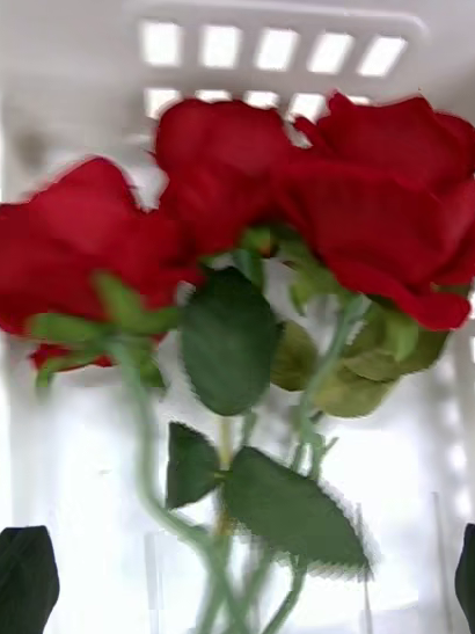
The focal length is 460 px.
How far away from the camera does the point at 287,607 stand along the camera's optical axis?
22.2cm

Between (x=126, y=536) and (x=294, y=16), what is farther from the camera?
(x=126, y=536)

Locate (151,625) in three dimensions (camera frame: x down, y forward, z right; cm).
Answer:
(15.0, 22.0, -4.2)

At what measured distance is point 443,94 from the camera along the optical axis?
0.228 metres

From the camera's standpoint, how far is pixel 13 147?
21.9 cm

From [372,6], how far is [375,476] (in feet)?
0.733

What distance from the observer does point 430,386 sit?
25.8 centimetres

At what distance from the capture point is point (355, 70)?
210 millimetres

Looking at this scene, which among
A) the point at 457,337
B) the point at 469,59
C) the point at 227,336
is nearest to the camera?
the point at 227,336

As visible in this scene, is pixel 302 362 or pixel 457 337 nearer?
pixel 302 362

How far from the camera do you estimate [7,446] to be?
19.3 cm

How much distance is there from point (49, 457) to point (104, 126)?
168 mm

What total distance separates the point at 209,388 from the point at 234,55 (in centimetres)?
14.8

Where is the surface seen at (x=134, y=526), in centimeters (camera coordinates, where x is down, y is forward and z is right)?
(10.3, 22.4, -5.0)

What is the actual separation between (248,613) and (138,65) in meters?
0.264

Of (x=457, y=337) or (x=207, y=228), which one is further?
(x=457, y=337)

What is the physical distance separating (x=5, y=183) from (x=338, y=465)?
217 millimetres

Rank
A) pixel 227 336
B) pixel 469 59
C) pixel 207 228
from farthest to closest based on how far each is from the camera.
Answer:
pixel 469 59, pixel 207 228, pixel 227 336

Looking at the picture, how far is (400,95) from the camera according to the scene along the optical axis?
22.8 cm

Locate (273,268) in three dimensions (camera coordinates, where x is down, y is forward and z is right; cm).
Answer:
(-2.7, 25.3, 2.0)

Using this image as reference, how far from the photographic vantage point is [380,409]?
9.94 inches

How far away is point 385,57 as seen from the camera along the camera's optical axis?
0.207 m

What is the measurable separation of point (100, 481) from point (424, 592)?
0.183 meters
